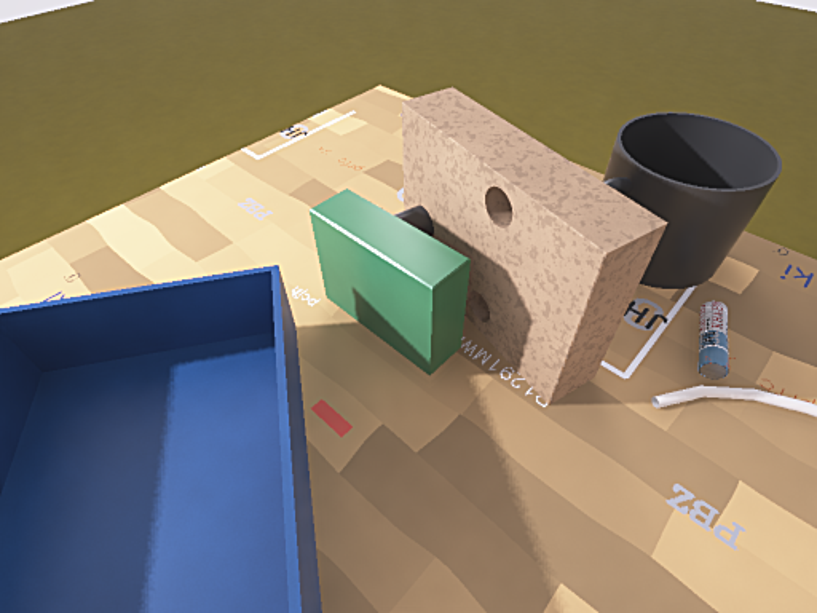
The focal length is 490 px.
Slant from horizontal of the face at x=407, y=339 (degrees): 90
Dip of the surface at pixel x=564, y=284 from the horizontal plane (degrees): 90
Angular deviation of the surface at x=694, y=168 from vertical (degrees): 1
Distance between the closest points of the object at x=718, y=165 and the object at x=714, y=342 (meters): 0.02
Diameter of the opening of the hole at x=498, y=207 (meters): 0.02
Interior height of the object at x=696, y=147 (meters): 0.07
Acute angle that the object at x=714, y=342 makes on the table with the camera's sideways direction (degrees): 67
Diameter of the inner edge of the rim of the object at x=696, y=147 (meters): 0.09
